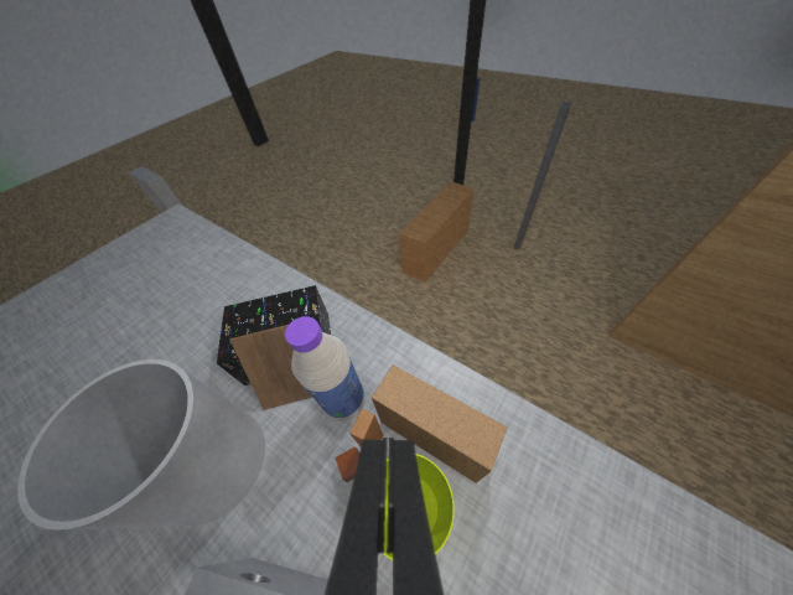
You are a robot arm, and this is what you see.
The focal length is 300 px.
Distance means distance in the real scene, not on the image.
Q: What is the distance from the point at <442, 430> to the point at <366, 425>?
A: 7.6 cm
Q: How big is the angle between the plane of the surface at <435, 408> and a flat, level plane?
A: 0 degrees
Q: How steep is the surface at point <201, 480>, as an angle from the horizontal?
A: 89 degrees
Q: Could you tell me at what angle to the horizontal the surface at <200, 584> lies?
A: 0 degrees
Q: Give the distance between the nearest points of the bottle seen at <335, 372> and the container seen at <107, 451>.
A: 7.9 cm
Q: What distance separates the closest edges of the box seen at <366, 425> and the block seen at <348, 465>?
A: 0.5 cm
